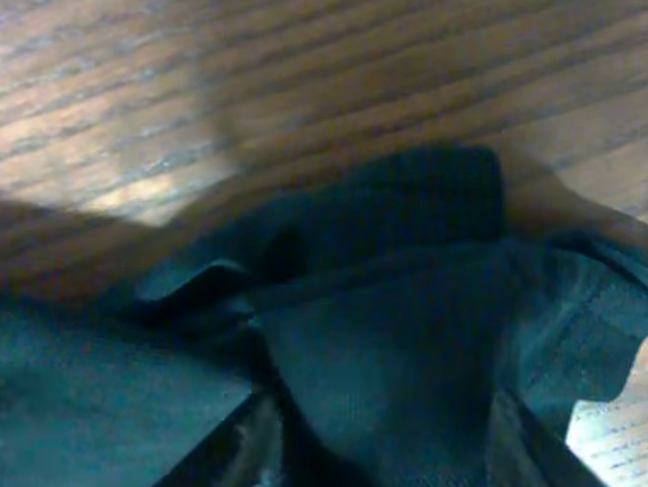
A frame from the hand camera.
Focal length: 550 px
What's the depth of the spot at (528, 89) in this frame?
10.9 centimeters

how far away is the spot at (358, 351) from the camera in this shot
10.4 centimeters

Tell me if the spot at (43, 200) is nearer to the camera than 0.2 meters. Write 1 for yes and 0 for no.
1

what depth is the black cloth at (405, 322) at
10.3 centimeters

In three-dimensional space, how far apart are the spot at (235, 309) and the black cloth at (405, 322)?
3.7 centimeters

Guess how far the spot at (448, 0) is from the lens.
10.5 centimeters

